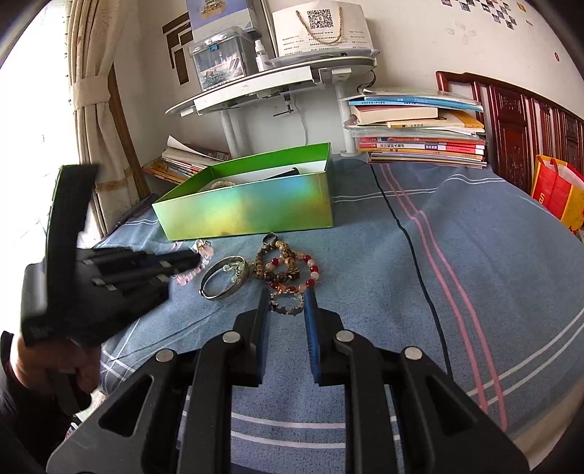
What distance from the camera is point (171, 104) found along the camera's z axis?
0.637 meters

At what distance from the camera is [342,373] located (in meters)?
0.061

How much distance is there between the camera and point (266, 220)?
288mm

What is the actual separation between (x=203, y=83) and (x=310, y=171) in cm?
39.2

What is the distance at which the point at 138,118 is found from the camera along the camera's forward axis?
566 millimetres

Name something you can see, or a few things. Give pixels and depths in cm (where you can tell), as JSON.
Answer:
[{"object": "silver bangle", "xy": [224, 279]}, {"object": "green box", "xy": [248, 208], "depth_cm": 28.3}, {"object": "small star-edged ring", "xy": [287, 303]}, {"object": "brown bead string", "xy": [272, 261]}, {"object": "white bag", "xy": [321, 28]}]

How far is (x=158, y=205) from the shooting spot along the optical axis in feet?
1.013

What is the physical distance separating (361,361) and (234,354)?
1.67 inches

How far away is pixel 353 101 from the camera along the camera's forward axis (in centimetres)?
37.5

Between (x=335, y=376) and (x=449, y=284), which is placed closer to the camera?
(x=335, y=376)

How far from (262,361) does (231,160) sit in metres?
0.458

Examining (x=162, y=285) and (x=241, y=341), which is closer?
(x=241, y=341)

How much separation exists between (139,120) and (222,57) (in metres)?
0.385

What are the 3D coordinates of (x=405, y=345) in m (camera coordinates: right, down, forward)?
(0.081, 0.076, 0.128)

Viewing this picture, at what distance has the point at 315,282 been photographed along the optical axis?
0.672ft

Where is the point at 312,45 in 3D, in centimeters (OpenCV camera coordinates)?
(5.7, -46.9, 39.9)

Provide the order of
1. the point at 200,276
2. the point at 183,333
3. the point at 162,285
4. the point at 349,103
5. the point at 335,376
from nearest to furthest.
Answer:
1. the point at 335,376
2. the point at 162,285
3. the point at 183,333
4. the point at 200,276
5. the point at 349,103

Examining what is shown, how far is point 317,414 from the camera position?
0.339 ft
